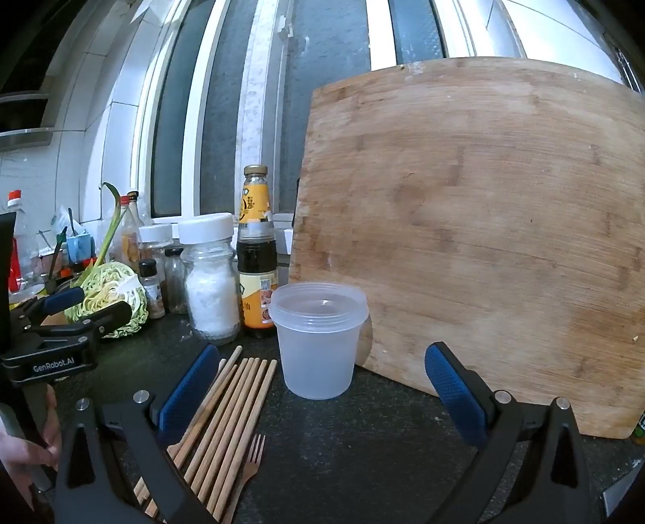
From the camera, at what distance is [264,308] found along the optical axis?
0.338m

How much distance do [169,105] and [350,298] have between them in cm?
66.9

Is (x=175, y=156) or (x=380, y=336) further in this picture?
(x=175, y=156)

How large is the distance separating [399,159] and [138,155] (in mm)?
669

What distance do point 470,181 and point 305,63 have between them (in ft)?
1.347

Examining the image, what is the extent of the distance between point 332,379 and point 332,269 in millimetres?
135

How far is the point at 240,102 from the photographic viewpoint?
1.203 feet

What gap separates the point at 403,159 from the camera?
0.237 meters

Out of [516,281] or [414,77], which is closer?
[516,281]

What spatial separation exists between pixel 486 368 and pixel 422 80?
0.319m

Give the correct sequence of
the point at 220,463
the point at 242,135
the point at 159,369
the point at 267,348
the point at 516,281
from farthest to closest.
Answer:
the point at 242,135, the point at 267,348, the point at 159,369, the point at 516,281, the point at 220,463

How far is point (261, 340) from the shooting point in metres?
0.344

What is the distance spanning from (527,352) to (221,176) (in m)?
0.527

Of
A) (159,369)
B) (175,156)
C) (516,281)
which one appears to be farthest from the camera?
(175,156)

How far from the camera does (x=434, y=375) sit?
93 millimetres

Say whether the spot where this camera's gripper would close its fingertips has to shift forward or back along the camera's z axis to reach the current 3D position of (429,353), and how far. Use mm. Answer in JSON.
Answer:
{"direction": "back", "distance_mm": 31}

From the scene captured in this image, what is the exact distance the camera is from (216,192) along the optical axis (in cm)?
43.2

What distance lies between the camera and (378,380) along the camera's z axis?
0.859 feet

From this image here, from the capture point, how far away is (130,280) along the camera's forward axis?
33.3 cm

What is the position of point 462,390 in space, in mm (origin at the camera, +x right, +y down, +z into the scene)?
(50, 42, 70)

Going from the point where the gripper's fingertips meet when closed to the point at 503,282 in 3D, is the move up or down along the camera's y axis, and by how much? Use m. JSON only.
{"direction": "up", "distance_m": 0.027}

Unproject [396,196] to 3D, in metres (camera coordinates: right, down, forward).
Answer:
(0.079, -0.080, 0.247)

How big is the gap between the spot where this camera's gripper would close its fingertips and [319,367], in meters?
0.103

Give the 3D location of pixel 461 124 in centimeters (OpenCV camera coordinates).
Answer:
(14.2, -15.0, 18.9)

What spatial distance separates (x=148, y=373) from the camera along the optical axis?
237 millimetres

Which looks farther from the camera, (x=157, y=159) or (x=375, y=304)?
(x=157, y=159)

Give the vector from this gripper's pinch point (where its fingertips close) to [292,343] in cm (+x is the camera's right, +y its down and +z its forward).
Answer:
(-2.7, 2.7, 8.1)
